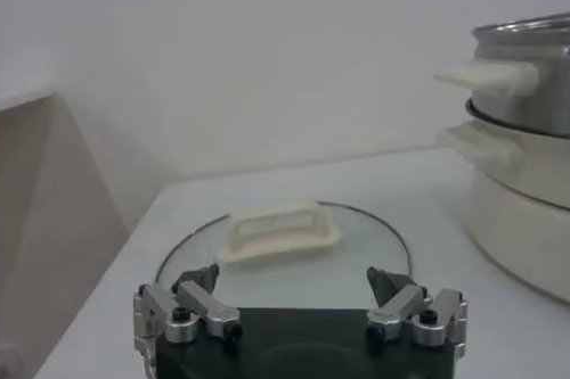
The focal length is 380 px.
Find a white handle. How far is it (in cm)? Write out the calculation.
Position in the image: (504, 79)
Endpoints: (434, 74), (538, 80)
Span in pixels = √((538 - 434)² + (80 - 74)²) = 104 px
Actual span ≈ 7.9 cm
Distance = focal length × actual span / span in pixels = 380 × 7.9 / 104 = 28.9 cm
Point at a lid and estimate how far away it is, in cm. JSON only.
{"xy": [309, 279], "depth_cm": 39.5}
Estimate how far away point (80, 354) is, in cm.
34.1
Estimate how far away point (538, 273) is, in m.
0.317
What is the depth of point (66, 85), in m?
0.656
